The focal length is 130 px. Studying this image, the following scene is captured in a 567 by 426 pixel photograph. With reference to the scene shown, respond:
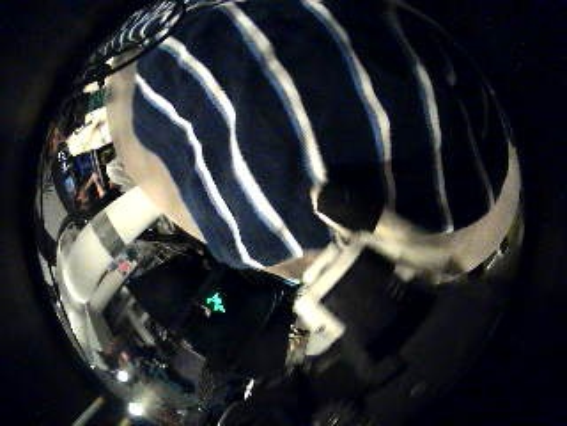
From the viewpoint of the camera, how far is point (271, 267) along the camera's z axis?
0.370 ft

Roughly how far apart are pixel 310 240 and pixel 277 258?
34 mm

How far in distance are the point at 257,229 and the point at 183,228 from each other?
10.5 centimetres

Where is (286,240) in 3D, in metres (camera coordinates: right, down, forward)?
(0.005, 0.021, 0.090)

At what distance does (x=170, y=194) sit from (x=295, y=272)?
13.6 cm

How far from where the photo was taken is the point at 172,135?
67 millimetres

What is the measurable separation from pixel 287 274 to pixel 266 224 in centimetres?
5.9

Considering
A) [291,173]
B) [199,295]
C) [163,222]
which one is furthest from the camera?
[163,222]

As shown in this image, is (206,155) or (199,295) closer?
(206,155)

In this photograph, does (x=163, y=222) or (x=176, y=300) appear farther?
(x=163, y=222)

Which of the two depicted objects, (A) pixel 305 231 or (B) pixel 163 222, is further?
(B) pixel 163 222

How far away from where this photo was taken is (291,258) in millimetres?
99

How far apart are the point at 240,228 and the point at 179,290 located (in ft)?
0.94

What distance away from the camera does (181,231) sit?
11.15 inches

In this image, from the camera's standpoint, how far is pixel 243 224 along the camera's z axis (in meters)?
0.09

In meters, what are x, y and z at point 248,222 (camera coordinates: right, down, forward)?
(-0.020, 0.009, 0.088)

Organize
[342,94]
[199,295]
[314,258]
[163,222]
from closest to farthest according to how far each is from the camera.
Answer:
[342,94]
[314,258]
[199,295]
[163,222]

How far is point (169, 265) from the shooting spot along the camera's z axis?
10.54 inches

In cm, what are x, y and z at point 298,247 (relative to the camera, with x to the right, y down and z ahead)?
(1.4, 2.6, 9.1)

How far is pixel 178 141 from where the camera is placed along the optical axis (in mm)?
69

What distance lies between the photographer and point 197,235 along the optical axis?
0.420ft

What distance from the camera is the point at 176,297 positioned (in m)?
0.20
